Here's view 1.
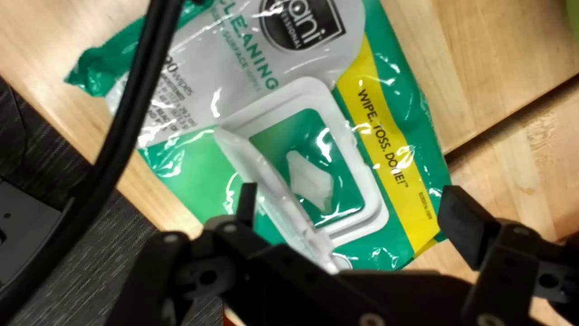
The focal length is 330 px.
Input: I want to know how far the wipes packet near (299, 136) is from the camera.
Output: 182 millimeters
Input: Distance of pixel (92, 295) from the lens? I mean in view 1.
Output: 1405 millimeters
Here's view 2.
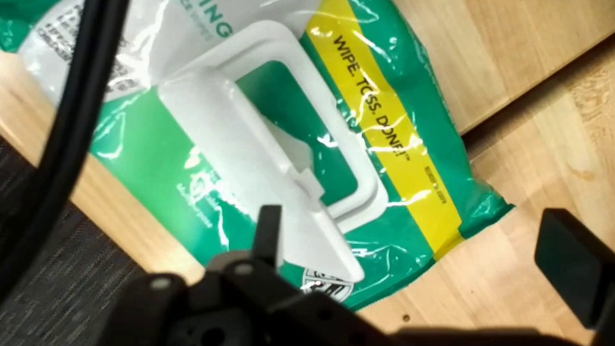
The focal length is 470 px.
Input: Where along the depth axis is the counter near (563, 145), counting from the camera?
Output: 295 millimeters
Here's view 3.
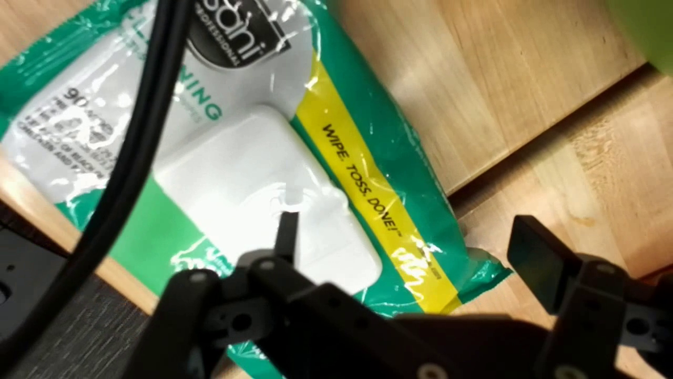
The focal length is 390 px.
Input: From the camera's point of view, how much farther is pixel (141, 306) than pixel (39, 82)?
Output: 84 millimeters
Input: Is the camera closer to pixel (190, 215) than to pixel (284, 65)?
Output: nope
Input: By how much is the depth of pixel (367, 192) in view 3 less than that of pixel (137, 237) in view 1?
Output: 1158 millimeters
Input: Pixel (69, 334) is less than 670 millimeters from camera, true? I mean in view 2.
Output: nope
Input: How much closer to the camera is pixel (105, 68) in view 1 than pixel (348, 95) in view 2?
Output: 47 millimeters
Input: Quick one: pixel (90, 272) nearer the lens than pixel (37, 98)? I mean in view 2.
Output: nope
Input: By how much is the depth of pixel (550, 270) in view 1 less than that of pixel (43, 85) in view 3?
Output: 38 millimeters
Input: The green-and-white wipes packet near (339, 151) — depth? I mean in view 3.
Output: 165 millimeters
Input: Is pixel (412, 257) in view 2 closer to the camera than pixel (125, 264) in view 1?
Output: yep
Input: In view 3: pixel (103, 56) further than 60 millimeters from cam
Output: yep
